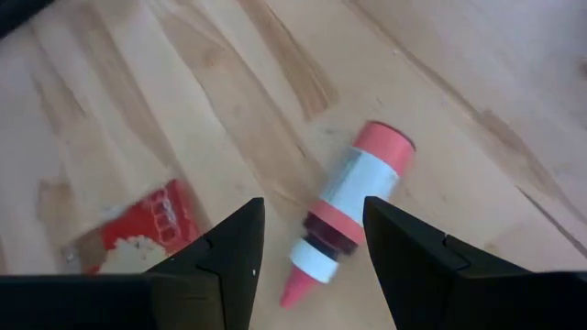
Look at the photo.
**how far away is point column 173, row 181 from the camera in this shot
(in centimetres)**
21.5 cm.

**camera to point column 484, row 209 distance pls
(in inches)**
7.0 in.

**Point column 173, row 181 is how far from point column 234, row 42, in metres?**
0.126 m.

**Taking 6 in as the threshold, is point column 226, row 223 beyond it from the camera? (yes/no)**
No.

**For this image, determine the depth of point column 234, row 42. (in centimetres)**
25.0 cm.

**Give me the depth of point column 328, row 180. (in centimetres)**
20.3 cm.

